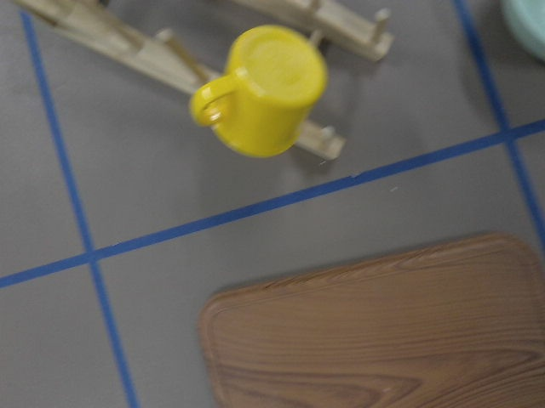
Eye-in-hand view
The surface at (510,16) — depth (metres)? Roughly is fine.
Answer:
Around 0.34 metres.
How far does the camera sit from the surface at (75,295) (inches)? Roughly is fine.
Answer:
15 inches from the camera.
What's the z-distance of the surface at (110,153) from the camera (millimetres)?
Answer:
That's 383 millimetres.
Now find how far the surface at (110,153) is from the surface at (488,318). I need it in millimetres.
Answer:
Approximately 373 millimetres.
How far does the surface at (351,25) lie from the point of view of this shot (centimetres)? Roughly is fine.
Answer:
34 centimetres from the camera.
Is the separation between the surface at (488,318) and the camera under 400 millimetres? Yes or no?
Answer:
Yes.
